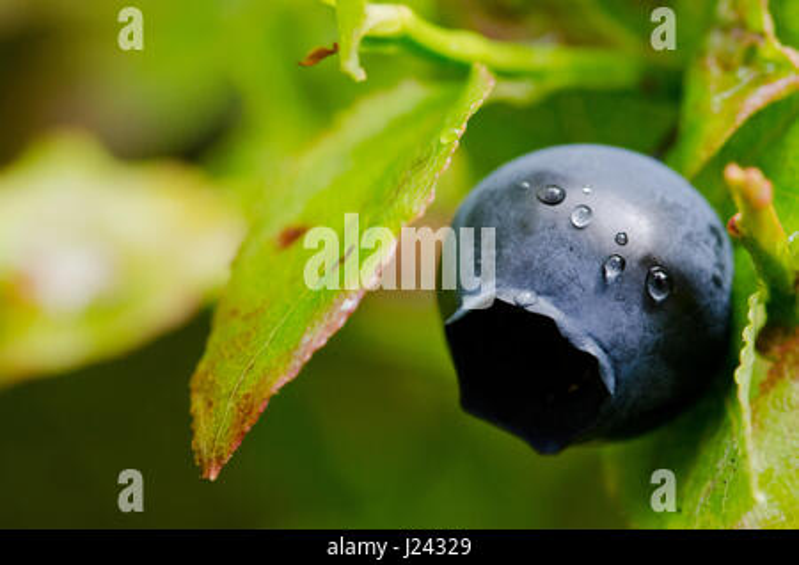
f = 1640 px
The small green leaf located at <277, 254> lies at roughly 0.045 m from the camera.
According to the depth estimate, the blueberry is 0.039 m from the camera.
